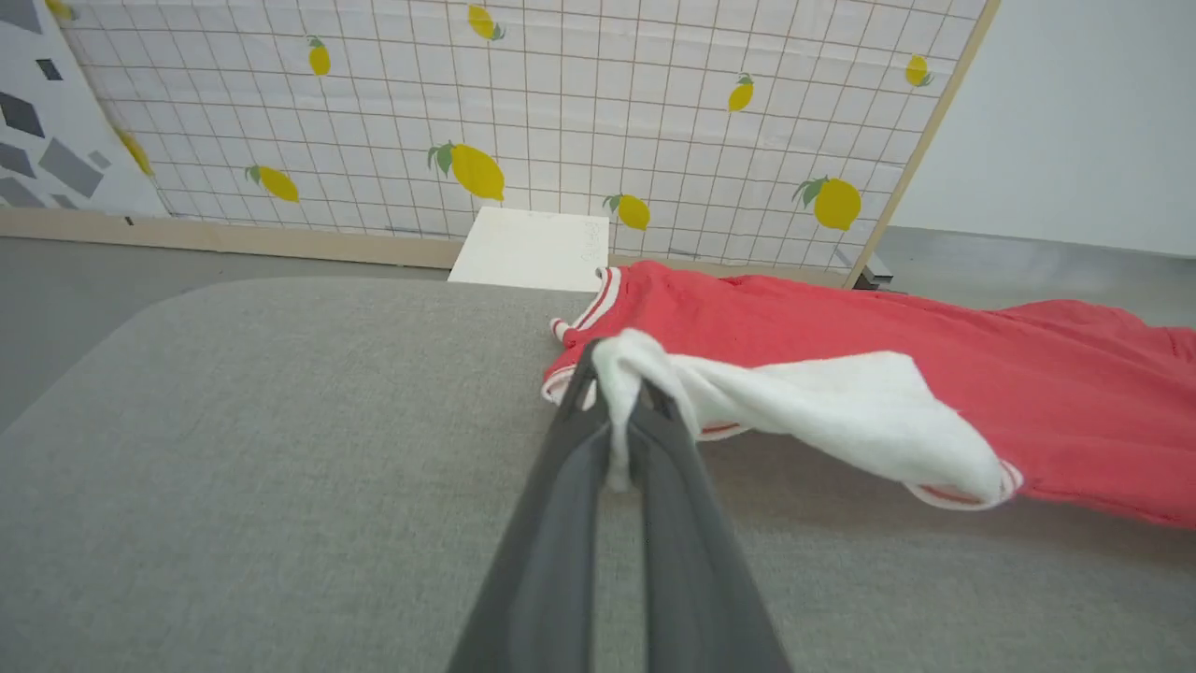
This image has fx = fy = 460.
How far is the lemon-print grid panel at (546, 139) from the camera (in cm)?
72.2
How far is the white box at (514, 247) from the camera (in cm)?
70.1
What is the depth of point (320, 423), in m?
0.20
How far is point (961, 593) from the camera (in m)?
0.16
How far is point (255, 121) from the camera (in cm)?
68.1
